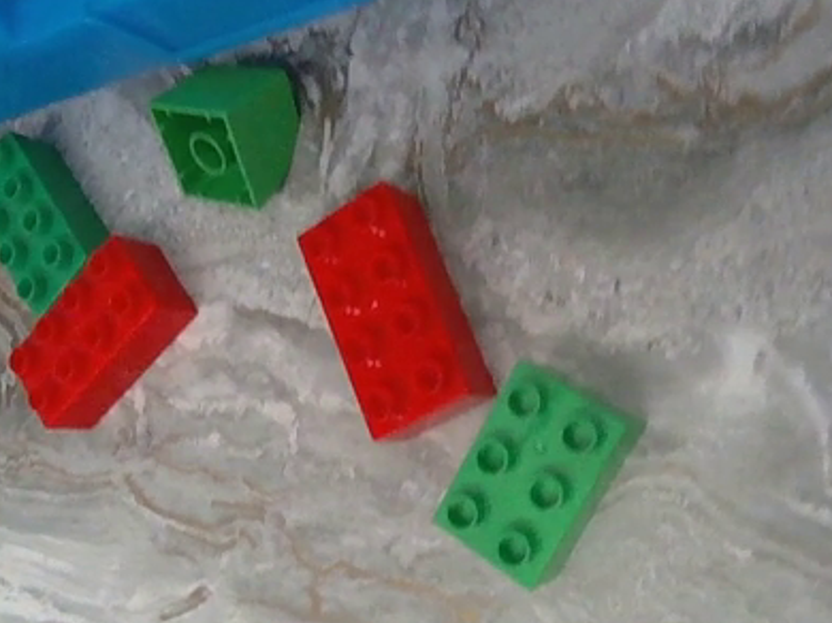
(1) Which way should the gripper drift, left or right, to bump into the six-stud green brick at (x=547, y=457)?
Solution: Right.
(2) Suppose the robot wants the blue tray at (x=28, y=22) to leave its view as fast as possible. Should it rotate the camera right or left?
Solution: Right.
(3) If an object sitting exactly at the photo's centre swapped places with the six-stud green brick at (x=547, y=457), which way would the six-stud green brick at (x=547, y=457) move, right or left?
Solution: Left.
